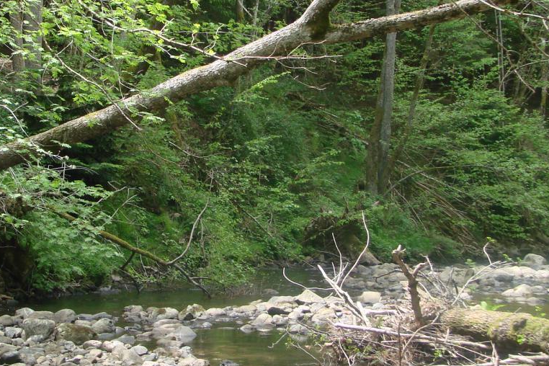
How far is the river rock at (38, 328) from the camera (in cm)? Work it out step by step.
Edge pixels: (22, 327), (55, 328)
Real span ≈ 35.5 cm
Apparent span = √((55 − 22)² + (328 − 327)²) = 33 px
Focal length ≈ 720 px
Distance = focal length × real span / apparent span = 720 × 35.5 / 33 = 774.5 cm
